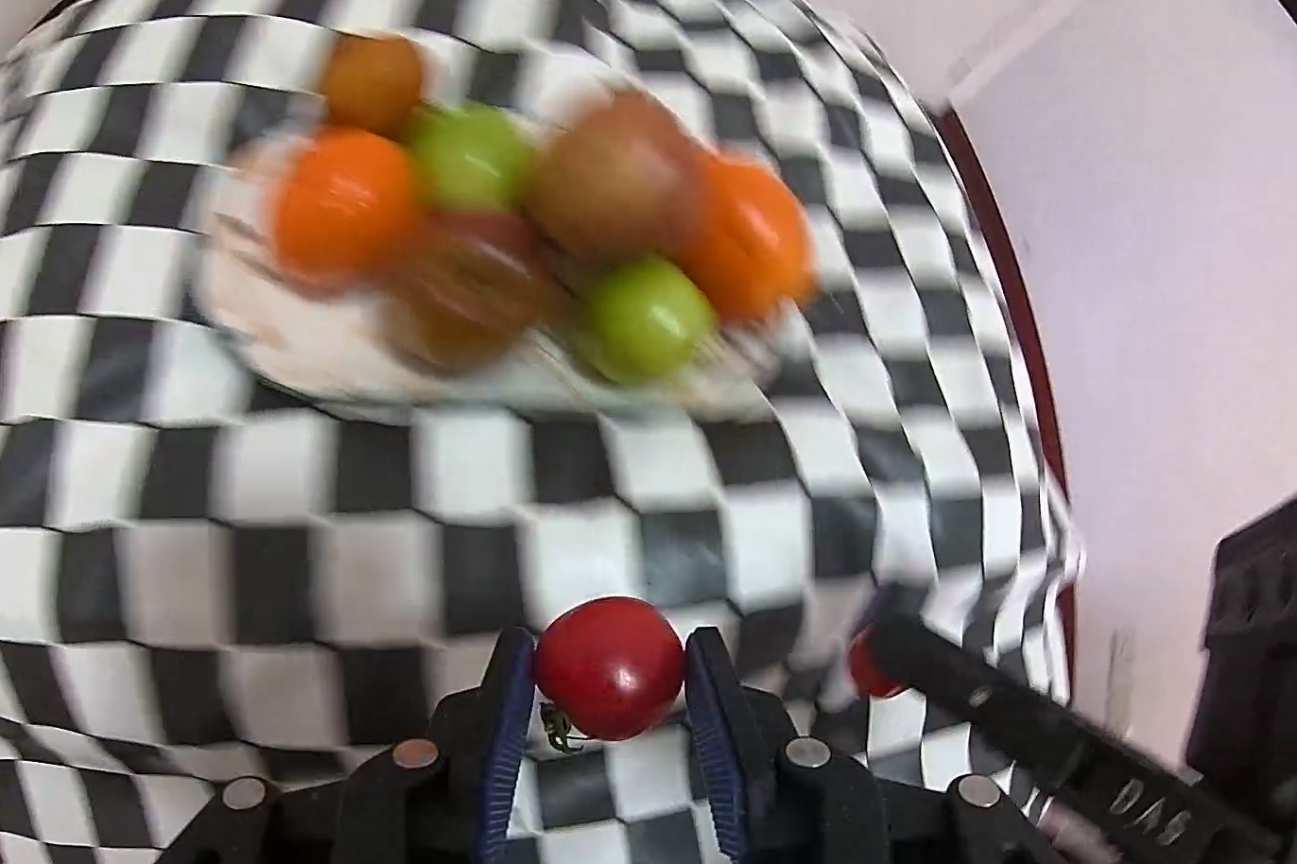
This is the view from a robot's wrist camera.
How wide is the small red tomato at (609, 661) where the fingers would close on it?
2.8 cm
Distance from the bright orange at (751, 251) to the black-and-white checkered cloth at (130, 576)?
24.9 cm
